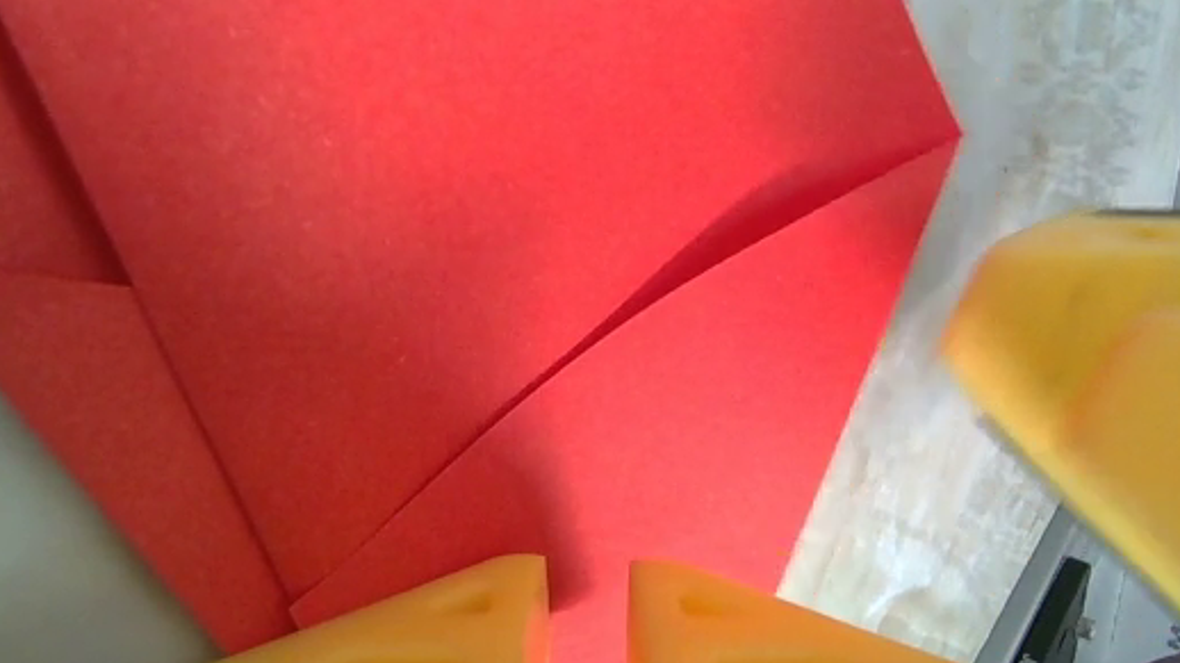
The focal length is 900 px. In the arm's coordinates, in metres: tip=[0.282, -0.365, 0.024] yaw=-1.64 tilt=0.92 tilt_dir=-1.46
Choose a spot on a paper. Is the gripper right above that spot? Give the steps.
Paper: at (415, 76)
Spot straight below the gripper: (559, 584)
Offset right in the picture ≈ -0.012 m
Offset up in the picture ≈ 0.053 m
Picture right, in the arm's axes = (cos(yaw), sin(yaw)) = (cos(-1.64), sin(-1.64)) = (-0.069, -0.998)
Picture up, in the arm's axes = (-sin(yaw), cos(yaw)) = (0.998, -0.069)
Move = offset right · picture right + offset up · picture up = -0.012 · (-0.069, -0.998) + 0.053 · (0.998, -0.069) = (0.054, 0.008) m
Goal = tip + move = (0.282, -0.365) + (0.054, 0.008) = (0.336, -0.357) m
Distance to move = √(0.054² + 0.008²) = 0.055 m
Lined up (within 0.02 m)? 0.055 ≥ 0.02, so no
